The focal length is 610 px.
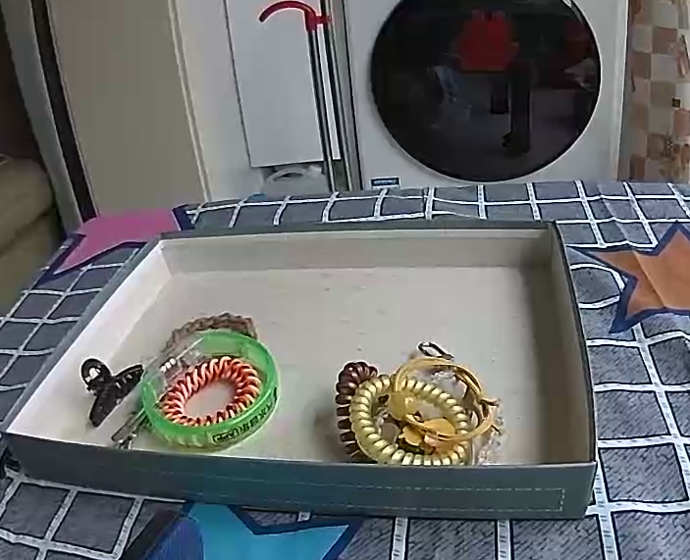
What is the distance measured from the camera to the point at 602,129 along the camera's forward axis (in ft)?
4.093

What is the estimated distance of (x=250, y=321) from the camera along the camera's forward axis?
0.366 meters

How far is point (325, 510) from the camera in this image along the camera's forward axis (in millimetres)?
246

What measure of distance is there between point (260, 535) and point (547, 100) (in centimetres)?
120.2

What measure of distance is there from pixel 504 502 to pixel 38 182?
1208mm

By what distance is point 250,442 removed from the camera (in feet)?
0.948

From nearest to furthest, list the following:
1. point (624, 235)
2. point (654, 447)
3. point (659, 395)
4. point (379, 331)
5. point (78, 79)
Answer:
1. point (654, 447)
2. point (659, 395)
3. point (379, 331)
4. point (624, 235)
5. point (78, 79)

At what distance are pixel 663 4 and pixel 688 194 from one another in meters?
0.965

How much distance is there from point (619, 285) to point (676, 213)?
13.4cm

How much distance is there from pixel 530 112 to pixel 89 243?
100.5 cm

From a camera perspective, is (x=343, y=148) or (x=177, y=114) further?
(x=343, y=148)

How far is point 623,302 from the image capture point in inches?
13.41

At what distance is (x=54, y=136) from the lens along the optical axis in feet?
3.643

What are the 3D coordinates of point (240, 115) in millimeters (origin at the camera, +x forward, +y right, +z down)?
(1379, -253, -388)

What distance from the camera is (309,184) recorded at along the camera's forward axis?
144.2cm

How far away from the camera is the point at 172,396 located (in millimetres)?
312

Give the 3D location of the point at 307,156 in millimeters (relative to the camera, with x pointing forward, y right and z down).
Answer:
(1412, -93, -292)

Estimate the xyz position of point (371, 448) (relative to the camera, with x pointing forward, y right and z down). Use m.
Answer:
(0.246, 0.010, 0.070)

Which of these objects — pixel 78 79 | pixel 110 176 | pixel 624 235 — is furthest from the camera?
pixel 110 176

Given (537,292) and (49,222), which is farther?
(49,222)

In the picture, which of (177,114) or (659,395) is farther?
(177,114)

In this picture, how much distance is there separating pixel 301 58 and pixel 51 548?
47.75 inches

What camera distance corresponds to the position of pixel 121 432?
0.304 meters
